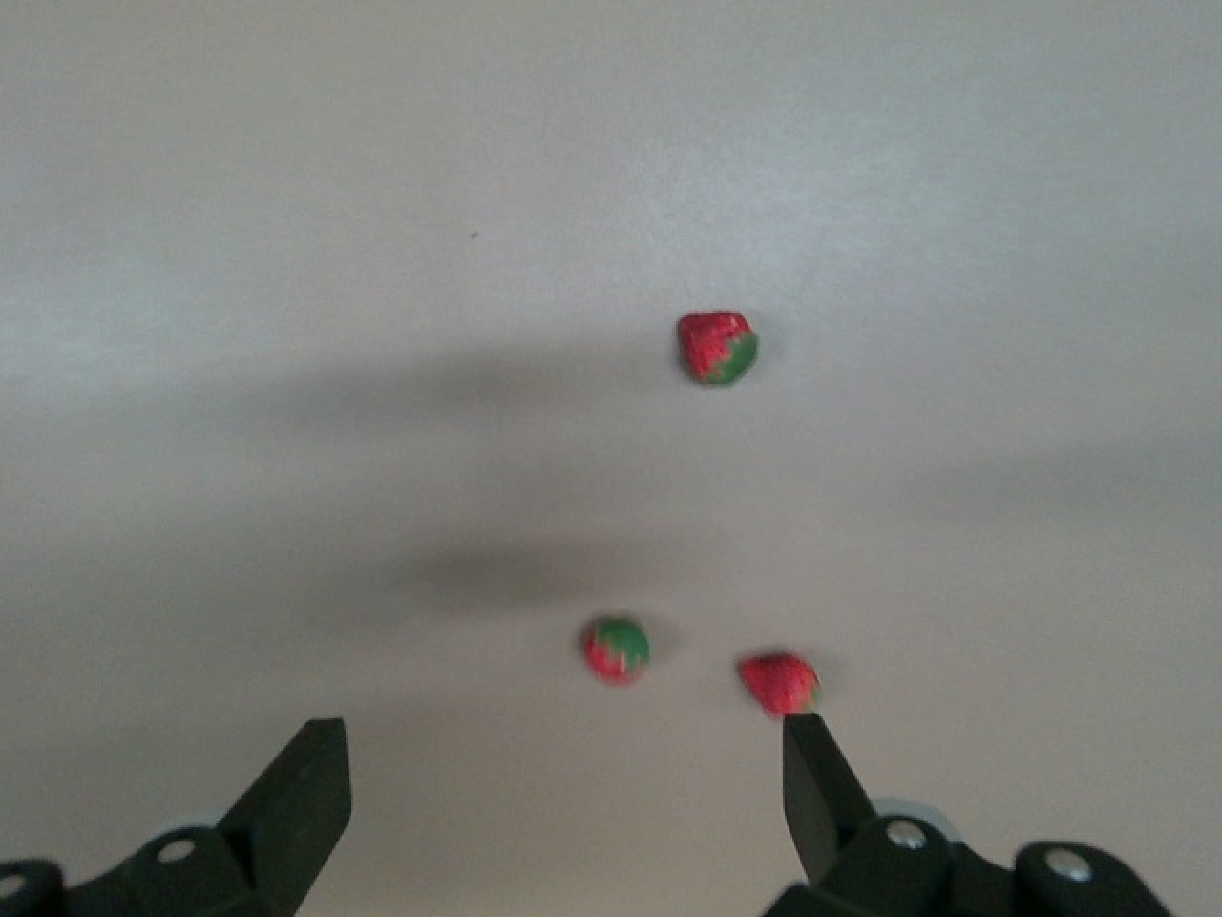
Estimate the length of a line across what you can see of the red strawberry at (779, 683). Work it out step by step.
Actual size ≈ 3.4 cm
Edges: (748, 688), (818, 678)
Size in the image = √((818 - 748)² + (688 - 678)²) = 71 px
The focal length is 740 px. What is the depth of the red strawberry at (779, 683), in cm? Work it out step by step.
Depth = focal length × actual size / size in the image = 740 × 3.4 / 71 = 35.4 cm
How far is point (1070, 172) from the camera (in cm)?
31.8
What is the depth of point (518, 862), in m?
0.402
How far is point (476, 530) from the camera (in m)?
0.361
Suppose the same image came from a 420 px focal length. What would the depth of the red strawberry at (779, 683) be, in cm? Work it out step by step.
Depth = focal length × actual size / size in the image = 420 × 3.4 / 71 = 20.1 cm
